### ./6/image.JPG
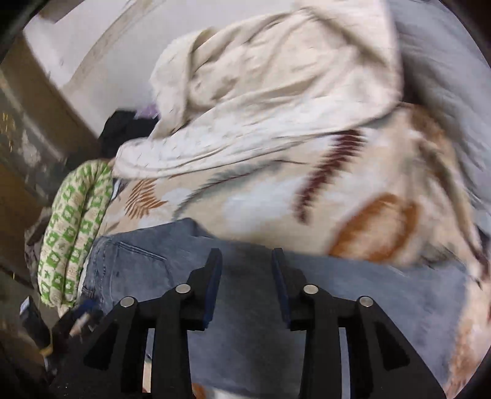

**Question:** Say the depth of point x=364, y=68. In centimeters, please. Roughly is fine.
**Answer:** 25 centimeters

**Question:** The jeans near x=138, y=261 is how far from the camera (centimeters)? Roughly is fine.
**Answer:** 24 centimeters

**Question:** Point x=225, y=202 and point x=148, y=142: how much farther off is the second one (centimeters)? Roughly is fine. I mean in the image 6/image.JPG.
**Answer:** 14 centimeters

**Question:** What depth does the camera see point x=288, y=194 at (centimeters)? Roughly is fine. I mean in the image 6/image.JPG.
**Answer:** 29 centimeters

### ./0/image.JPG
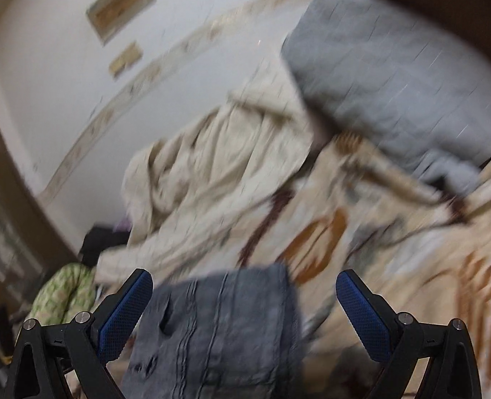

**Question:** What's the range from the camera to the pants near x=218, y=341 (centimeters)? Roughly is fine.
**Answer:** 18 centimeters

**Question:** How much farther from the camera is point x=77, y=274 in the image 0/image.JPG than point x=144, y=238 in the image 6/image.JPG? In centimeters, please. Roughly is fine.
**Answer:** 26 centimeters

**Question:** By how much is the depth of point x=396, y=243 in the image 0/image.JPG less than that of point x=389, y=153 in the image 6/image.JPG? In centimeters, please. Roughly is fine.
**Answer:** 4 centimeters

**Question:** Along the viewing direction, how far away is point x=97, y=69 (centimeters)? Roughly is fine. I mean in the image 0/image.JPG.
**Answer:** 72 centimeters

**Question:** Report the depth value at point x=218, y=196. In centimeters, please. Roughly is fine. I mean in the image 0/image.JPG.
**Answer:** 57 centimeters

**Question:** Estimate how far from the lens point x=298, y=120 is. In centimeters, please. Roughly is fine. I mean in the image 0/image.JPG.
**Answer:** 47 centimeters

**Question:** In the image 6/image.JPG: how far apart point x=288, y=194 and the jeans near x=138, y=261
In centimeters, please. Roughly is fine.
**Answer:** 25 centimeters

